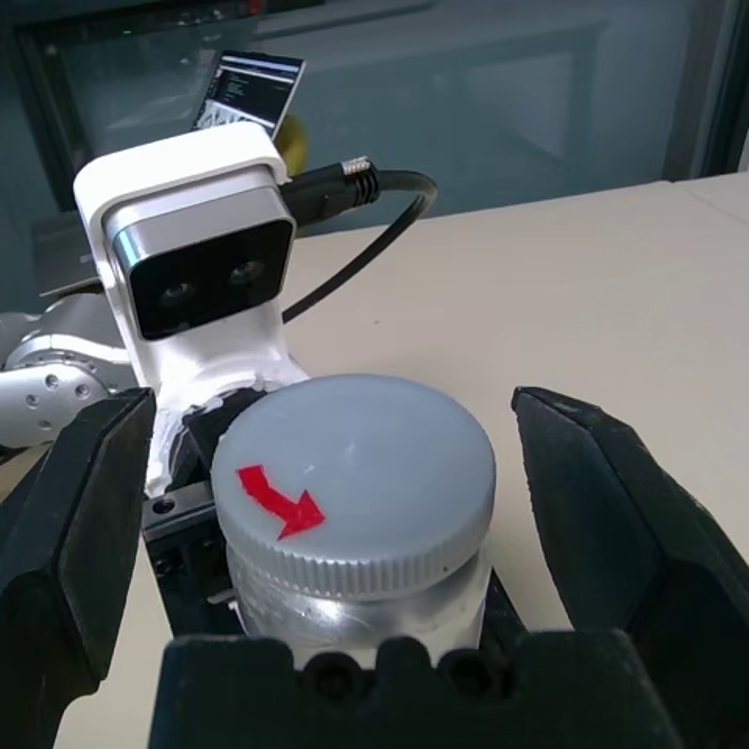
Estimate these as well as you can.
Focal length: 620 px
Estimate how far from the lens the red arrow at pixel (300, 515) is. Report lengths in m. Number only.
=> 0.105
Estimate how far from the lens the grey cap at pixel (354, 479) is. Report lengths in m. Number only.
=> 0.111
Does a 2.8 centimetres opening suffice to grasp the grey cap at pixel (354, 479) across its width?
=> no
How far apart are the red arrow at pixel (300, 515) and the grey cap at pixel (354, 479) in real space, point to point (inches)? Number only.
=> 0.5
